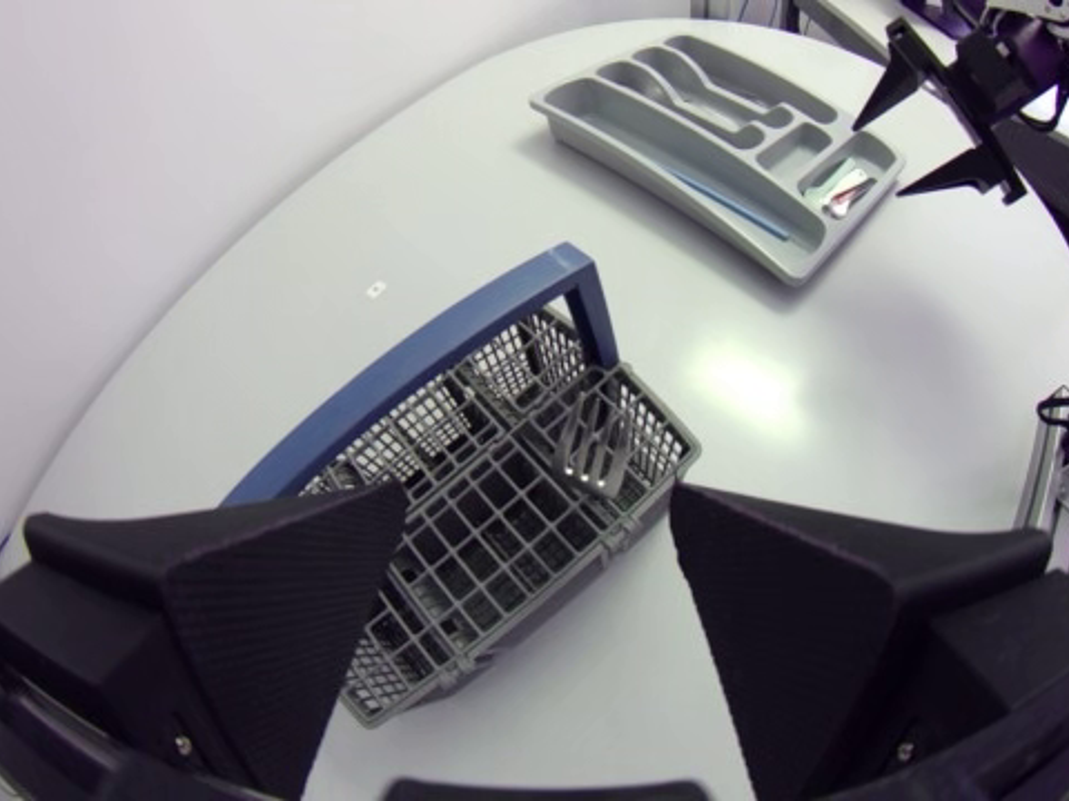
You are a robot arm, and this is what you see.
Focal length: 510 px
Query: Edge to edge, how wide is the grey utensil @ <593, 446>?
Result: Just about 35 millimetres.
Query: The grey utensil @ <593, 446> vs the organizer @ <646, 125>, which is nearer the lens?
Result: That's the grey utensil.
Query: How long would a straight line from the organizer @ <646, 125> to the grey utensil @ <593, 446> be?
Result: Somewhere around 419 millimetres.
